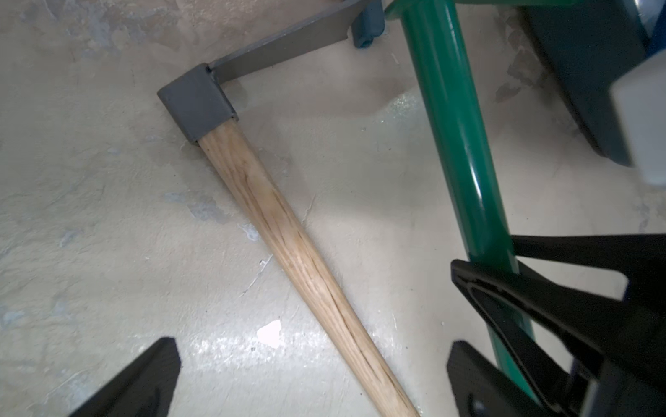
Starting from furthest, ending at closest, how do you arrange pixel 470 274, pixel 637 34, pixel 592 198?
pixel 592 198, pixel 637 34, pixel 470 274

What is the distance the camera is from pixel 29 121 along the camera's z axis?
0.141 m

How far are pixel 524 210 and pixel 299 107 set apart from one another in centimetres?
23.0

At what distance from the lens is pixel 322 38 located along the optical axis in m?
0.178

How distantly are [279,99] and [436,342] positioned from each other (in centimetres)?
21.9

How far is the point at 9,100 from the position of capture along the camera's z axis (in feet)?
0.451

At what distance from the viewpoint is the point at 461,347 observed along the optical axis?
96 mm

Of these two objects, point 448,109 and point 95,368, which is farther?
point 95,368

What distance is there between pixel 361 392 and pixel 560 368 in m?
0.132

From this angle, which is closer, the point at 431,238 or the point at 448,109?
the point at 448,109

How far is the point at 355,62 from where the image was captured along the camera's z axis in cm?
20.6

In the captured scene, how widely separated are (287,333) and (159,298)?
85 millimetres

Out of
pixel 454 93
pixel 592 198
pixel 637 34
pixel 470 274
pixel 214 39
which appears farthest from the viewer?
pixel 592 198

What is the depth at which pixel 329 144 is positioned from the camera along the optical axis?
202mm

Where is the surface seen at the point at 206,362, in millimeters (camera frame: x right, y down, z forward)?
(-82, 92, 180)

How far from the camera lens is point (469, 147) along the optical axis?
0.434 feet

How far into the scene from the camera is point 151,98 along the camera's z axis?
0.528 ft

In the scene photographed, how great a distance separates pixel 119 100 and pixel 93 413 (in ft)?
0.511

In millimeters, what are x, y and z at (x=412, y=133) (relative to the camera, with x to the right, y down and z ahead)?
(63, -57, 227)

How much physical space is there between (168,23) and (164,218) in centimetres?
11.2

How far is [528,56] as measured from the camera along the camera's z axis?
27.0 cm

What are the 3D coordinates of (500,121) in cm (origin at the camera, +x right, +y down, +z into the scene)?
(15.1, -7.4, 26.1)

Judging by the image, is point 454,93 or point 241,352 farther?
point 241,352
